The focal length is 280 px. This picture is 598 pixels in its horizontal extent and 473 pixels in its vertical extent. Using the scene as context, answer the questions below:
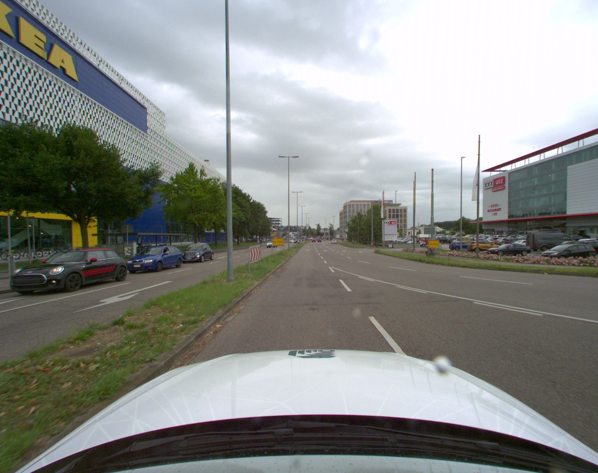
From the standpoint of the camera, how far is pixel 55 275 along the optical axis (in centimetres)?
932

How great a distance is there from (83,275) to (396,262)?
2059 centimetres

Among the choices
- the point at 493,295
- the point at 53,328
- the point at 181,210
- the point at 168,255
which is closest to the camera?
the point at 53,328

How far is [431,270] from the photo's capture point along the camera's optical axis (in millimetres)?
16168

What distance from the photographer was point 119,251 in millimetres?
28952

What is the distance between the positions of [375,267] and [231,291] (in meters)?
11.9

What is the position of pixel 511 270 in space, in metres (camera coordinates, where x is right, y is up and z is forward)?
(11.67, -1.84, 15.17)

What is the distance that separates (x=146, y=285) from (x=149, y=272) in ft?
19.7

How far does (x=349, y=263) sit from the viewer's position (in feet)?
69.7

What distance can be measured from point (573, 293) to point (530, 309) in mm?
3293

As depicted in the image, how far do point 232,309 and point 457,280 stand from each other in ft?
30.8

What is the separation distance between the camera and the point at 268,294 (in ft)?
27.8

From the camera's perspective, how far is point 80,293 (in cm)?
938

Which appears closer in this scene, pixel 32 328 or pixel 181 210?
pixel 32 328

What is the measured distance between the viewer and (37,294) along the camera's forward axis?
31.7ft

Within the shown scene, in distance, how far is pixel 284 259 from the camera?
21289 millimetres

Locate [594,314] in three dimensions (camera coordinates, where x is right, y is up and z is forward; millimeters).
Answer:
(6139, -1599, 5674)

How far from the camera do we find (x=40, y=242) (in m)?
39.1

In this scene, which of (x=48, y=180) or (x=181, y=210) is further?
(x=181, y=210)

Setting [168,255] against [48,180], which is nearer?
[168,255]

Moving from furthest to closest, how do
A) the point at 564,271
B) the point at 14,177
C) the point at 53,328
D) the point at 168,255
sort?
the point at 14,177
the point at 168,255
the point at 564,271
the point at 53,328

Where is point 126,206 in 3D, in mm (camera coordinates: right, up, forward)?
(-14552, 2499, 24712)

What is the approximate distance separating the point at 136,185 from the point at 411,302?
80.3 ft
